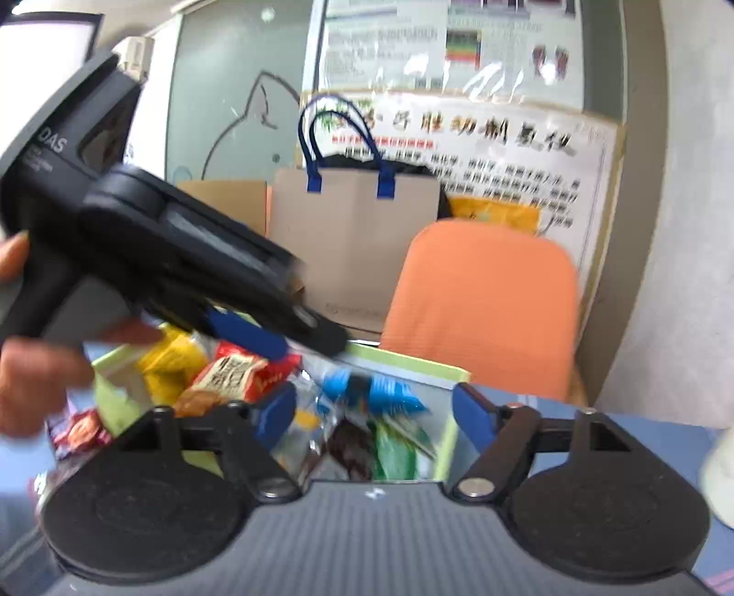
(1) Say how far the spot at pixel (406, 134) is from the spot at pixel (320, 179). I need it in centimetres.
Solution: Approximately 31.8 cm
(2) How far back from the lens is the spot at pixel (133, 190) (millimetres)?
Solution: Approximately 84 mm
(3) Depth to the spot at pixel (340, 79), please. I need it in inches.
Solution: Approximately 35.2 in
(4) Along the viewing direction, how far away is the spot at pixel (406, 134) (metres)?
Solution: Approximately 0.903 m
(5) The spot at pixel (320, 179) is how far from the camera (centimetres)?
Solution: Approximately 77.5 cm
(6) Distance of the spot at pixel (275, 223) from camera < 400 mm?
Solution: No
